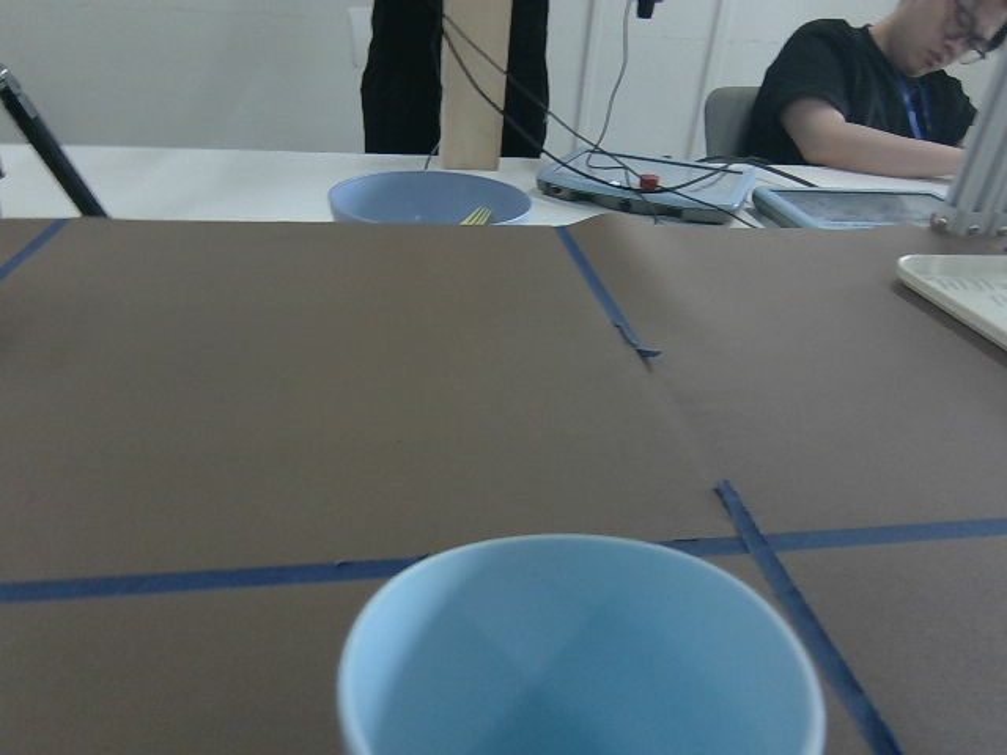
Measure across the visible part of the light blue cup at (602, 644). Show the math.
Physical size ≈ 9.9 cm
Edges: (345, 644), (800, 644)
Size in pixels = 800 − 345 = 455 px
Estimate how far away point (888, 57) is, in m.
1.452
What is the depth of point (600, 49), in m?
2.357
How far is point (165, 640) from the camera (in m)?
0.243
